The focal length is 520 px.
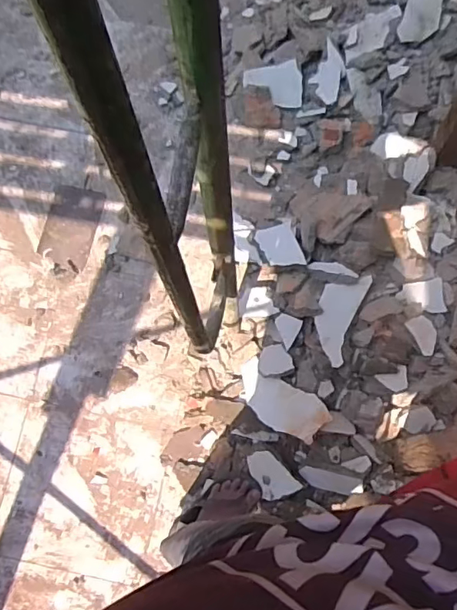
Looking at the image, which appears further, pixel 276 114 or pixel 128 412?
pixel 276 114

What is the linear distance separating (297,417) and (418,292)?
0.437m

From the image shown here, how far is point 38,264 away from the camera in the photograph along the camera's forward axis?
4.849 ft

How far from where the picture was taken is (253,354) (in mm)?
1350

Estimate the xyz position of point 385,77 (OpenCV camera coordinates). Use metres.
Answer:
(0.439, -0.622, 1.539)

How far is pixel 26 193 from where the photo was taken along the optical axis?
1526 millimetres

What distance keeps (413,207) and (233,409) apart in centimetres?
70.5

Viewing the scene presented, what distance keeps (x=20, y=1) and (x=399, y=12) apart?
3.619 feet

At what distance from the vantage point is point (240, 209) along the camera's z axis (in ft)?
4.881

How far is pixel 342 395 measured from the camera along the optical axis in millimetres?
1266

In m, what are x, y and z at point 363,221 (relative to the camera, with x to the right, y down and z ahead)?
(0.343, -0.204, 1.358)

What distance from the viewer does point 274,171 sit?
1.516 metres

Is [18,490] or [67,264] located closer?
[18,490]

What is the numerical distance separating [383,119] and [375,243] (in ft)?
1.315

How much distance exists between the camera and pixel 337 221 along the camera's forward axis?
137.0cm

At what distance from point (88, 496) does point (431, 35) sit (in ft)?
5.073

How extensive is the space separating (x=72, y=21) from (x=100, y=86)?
0.034 m

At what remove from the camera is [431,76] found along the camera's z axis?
1.513 m

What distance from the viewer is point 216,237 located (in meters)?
0.830

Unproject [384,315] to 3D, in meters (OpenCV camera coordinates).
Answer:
(0.391, 0.032, 1.309)
